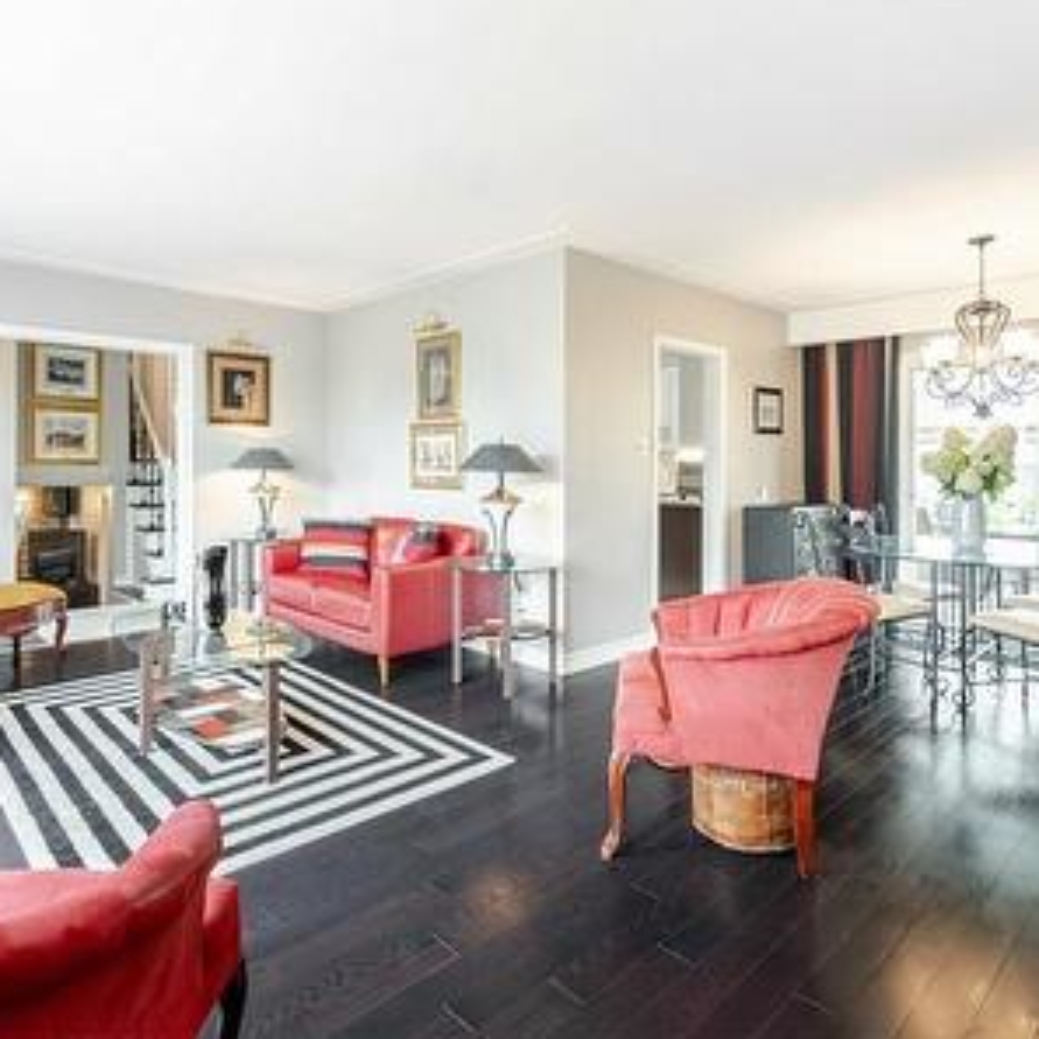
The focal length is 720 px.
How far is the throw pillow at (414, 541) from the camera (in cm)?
458.0
